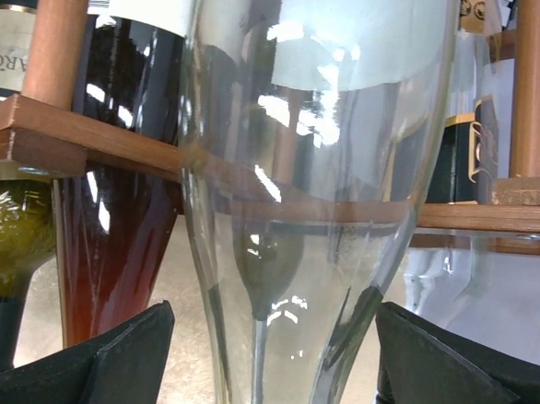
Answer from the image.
If the bottle seen at (117, 202) were dragged vertically to the bottom of the photo, would the bottom-right quarter contain it?
(A) yes
(B) no
(B) no
If the wine rack seen at (41, 144) were pushed a little toward the right edge of the frame, would it get farther from the centre?
(A) yes
(B) no
(B) no
If the wrist turned the camera toward the label seen at (158, 5), would it be turning left or right?
(A) right
(B) left
(B) left
